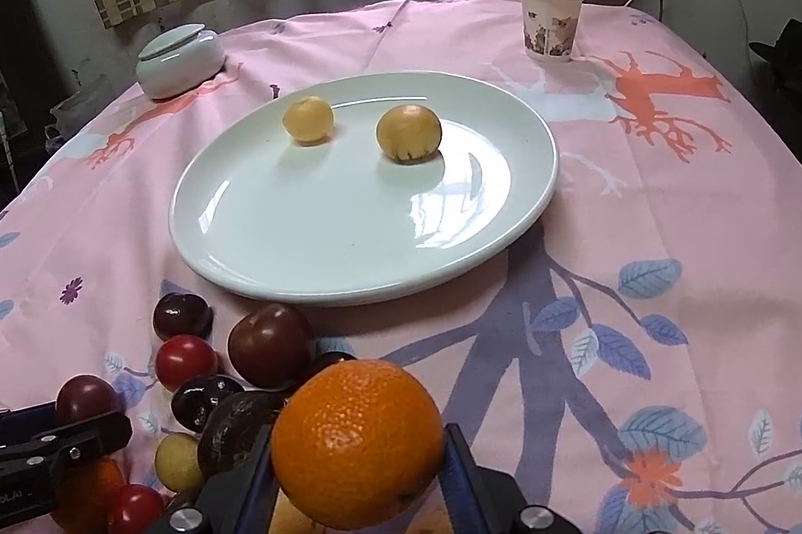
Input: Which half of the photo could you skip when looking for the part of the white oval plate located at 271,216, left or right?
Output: Right.
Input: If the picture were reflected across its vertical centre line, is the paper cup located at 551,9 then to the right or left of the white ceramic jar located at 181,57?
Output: Left.
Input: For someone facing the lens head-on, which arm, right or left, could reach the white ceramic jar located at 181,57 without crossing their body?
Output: Right.
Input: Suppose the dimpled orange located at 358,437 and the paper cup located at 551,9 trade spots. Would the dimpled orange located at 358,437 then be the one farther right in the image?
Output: Yes.
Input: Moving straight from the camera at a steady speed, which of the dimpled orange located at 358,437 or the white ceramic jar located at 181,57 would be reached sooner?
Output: The dimpled orange.
